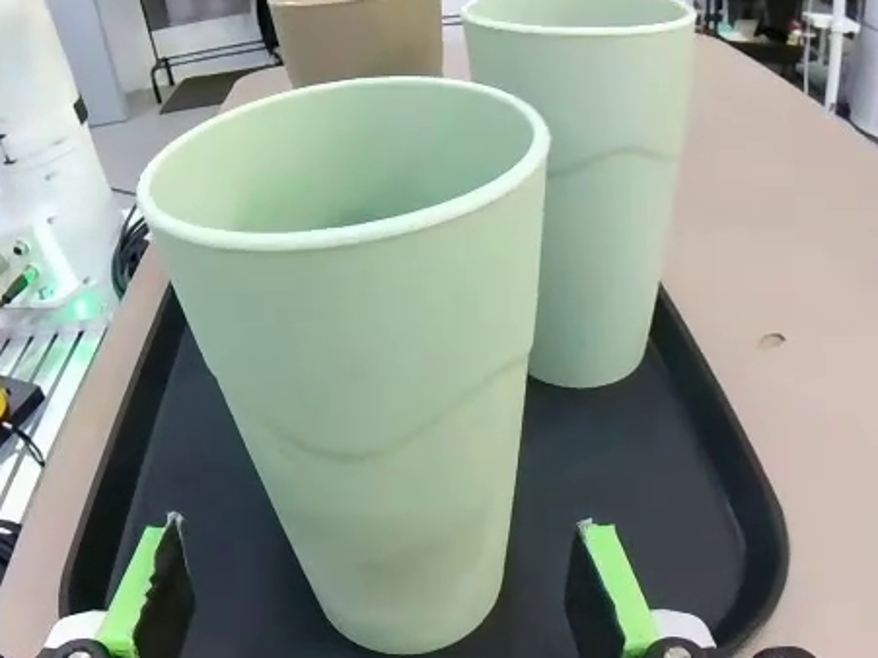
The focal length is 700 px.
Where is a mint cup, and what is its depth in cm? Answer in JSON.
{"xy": [411, 263], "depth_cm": 11.5}
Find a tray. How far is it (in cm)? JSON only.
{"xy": [645, 456], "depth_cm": 26.1}
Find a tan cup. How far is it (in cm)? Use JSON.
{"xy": [361, 24], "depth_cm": 28.9}
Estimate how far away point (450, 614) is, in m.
0.200
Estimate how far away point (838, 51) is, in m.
2.133
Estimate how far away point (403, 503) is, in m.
0.158
